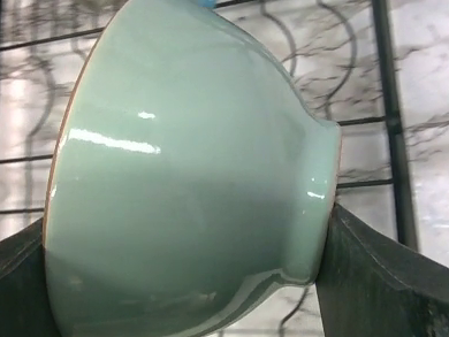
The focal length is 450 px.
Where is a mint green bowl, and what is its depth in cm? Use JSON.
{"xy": [193, 168], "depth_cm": 10.3}
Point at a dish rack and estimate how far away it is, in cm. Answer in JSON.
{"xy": [370, 7], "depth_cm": 29.3}
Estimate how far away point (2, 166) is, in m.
0.359
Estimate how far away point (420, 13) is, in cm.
28.3
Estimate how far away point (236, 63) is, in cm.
11.6
